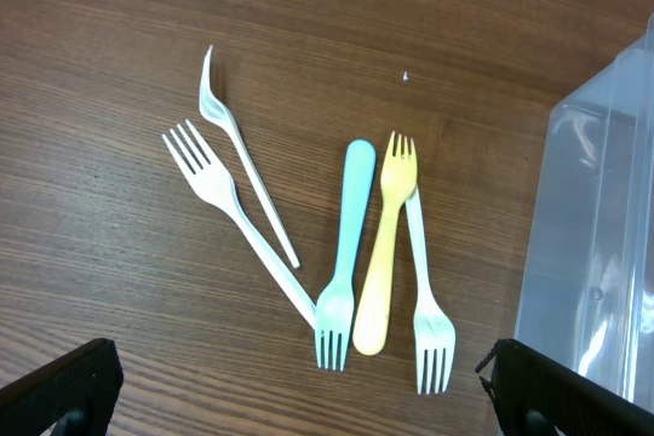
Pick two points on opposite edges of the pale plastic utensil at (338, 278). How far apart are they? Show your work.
Physical size ≈ 15.9 cm
Edge pixels: (325, 369), (360, 141)
Size in the image = sqrt((360 - 325)^2 + (369 - 141)^2) = 231 px
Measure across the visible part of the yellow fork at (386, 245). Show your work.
Physical size ≈ 15.7 cm
Edge pixels: (367, 353), (406, 139)
Size in the image = sqrt((406 - 367)^2 + (353 - 139)^2) = 218 px
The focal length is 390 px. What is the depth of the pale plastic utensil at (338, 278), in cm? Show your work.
Depth = focal length * physical size / size in the image = 390 * 15.9 / 231 = 26.8 cm
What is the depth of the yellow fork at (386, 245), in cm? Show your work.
Depth = focal length * physical size / size in the image = 390 * 15.7 / 218 = 28.1 cm
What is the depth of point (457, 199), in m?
0.291
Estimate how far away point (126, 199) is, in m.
0.265
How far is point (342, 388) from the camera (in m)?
0.254
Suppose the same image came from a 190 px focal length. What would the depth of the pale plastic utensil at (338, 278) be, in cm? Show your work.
Depth = focal length * physical size / size in the image = 190 * 15.9 / 231 = 13.1 cm
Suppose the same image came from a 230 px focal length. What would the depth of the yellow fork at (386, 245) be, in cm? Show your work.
Depth = focal length * physical size / size in the image = 230 * 15.7 / 218 = 16.6 cm
